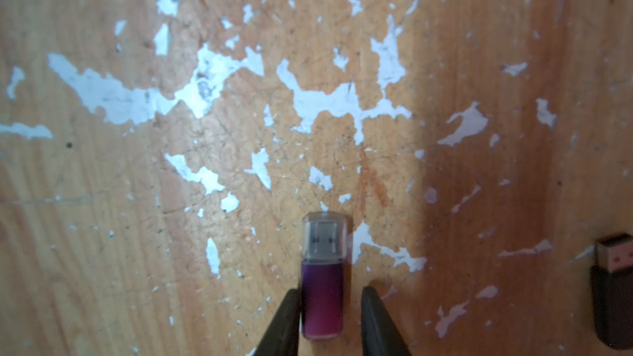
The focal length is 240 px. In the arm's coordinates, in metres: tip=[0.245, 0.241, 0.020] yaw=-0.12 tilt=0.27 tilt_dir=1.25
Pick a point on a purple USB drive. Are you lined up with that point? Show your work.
Purple USB drive: pixel (322, 301)
Going straight down, the gripper lands at: (333, 302)
Error right in the picture ~ -0.005 m
Error up in the picture ~ 0.001 m
Picture right, in the arm's axes = (cos(yaw), sin(yaw)) = (cos(-0.12), sin(-0.12)) = (0.993, -0.120)
Picture up, in the arm's axes = (-sin(yaw), cos(yaw)) = (0.120, 0.993)
Move = error right * picture right + error up * picture up = -0.005 * (0.993, -0.120) + 0.001 * (0.120, 0.993) = (-0.005, 0.002) m
Target = tip + move = (0.245, 0.241) + (-0.005, 0.002) = (0.240, 0.243) m
Length of the move = sqrt((-0.005)**2 + 0.002**2) = 0.005 m
Lined up (within 0.02 m)? 0.005 < 0.02, so yes
